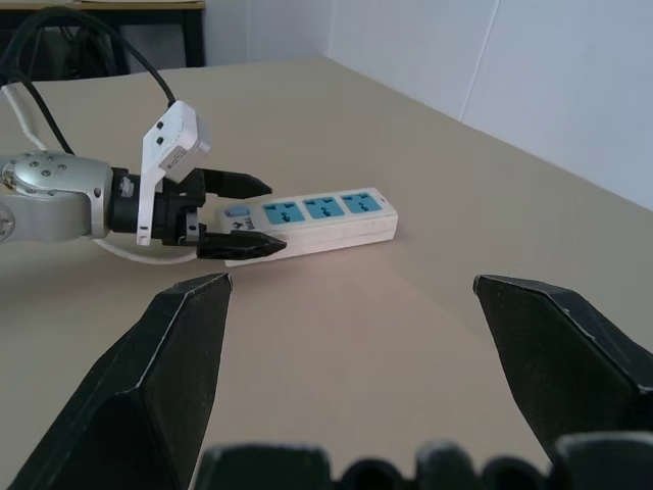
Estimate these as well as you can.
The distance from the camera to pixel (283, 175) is 0.51 metres.
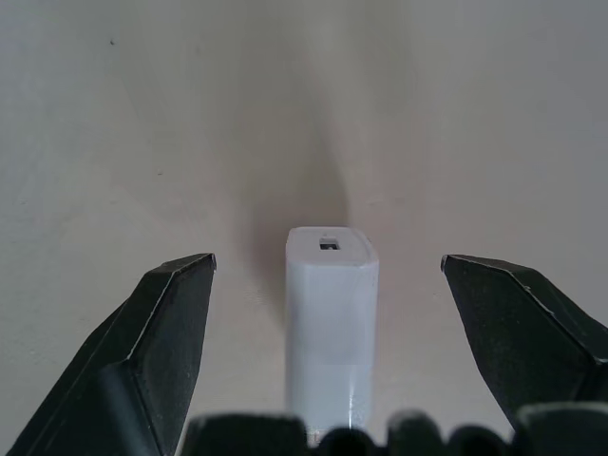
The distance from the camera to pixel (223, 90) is 0.11 metres.
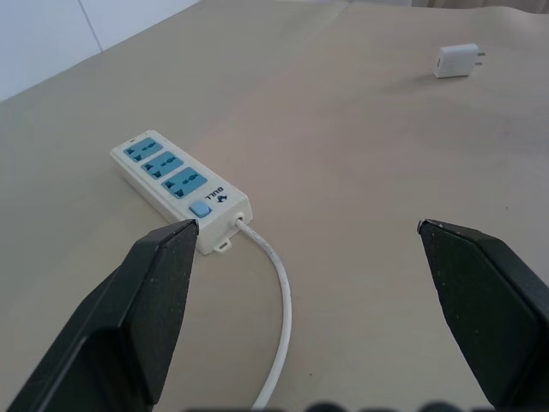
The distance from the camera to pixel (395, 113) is 0.42 metres.
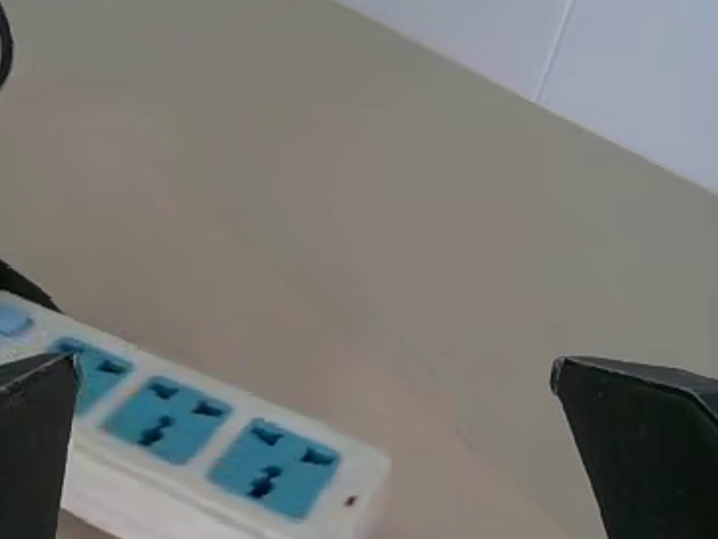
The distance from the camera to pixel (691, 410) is 0.08 metres.
